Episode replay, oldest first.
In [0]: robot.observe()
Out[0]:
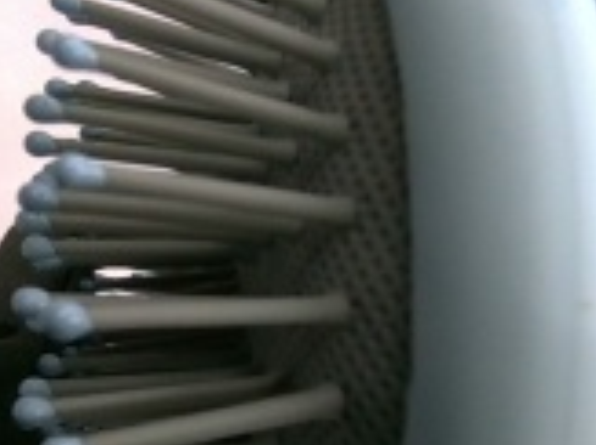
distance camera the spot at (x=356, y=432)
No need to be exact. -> 7 cm
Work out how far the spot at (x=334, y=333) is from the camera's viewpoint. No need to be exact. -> 8 cm
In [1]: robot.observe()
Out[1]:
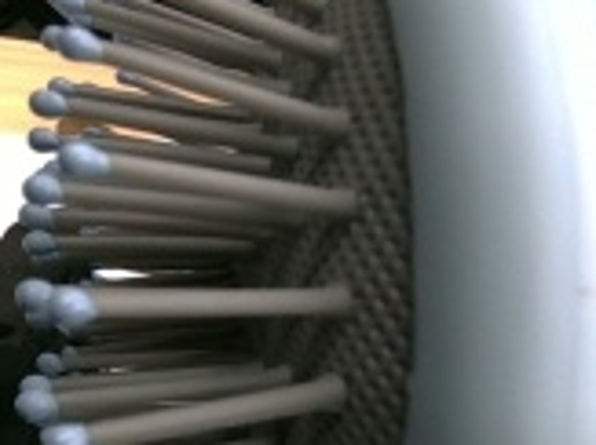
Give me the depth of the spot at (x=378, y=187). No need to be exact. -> 7 cm
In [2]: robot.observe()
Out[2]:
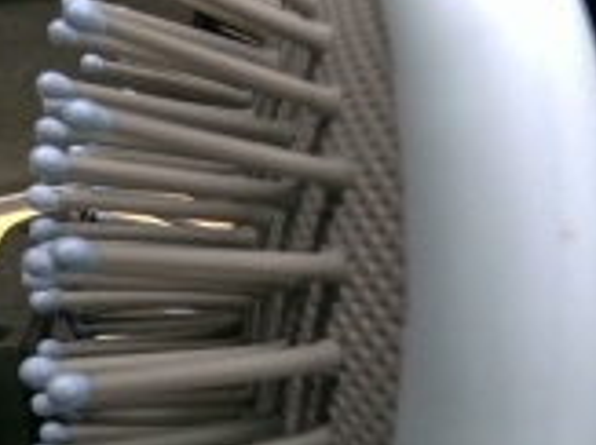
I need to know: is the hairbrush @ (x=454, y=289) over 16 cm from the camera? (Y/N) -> N
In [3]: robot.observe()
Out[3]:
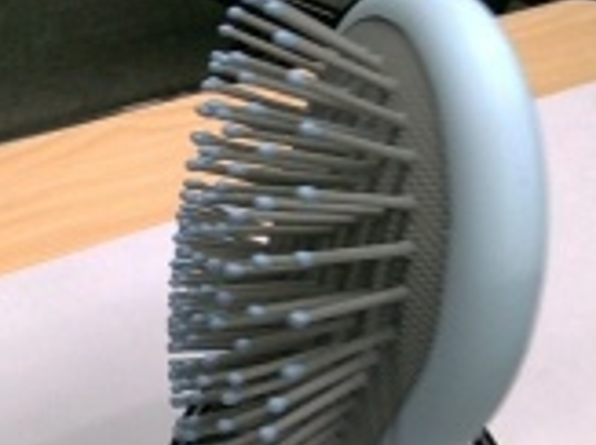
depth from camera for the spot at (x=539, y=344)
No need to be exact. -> 36 cm
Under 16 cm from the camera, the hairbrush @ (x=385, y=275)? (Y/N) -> Y
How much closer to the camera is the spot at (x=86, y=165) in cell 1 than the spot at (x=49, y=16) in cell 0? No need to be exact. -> 30 cm
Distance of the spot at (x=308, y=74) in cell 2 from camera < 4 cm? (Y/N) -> N
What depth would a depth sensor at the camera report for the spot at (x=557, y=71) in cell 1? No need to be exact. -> 6 cm
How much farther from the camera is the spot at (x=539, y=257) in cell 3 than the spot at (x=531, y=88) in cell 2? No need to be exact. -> 3 cm
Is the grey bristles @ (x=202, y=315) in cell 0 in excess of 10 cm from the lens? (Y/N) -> N
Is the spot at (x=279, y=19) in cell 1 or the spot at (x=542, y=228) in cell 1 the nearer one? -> The spot at (x=542, y=228) in cell 1
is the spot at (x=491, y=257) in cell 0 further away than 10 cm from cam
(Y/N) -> N
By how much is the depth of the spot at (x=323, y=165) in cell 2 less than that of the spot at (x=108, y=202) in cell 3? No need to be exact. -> 32 cm
